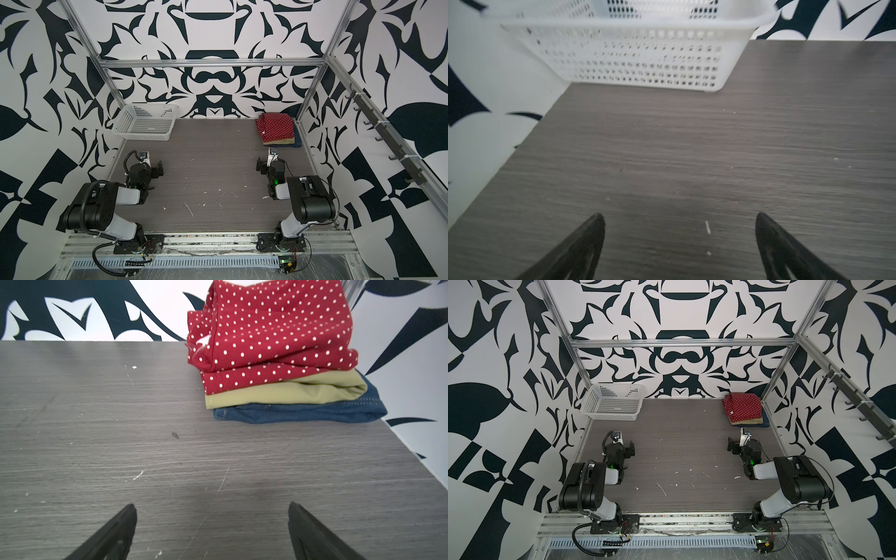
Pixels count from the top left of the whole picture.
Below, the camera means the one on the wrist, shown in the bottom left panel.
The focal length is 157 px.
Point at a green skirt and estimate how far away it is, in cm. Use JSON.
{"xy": [286, 392], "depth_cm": 18.7}
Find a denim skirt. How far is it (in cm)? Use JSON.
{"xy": [303, 414], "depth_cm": 21.0}
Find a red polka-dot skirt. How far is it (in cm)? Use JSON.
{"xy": [272, 335], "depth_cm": 17.5}
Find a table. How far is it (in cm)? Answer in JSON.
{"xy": [121, 430], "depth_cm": 20.9}
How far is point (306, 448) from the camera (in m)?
0.20
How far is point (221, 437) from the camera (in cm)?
20.4
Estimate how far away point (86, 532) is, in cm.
13.8
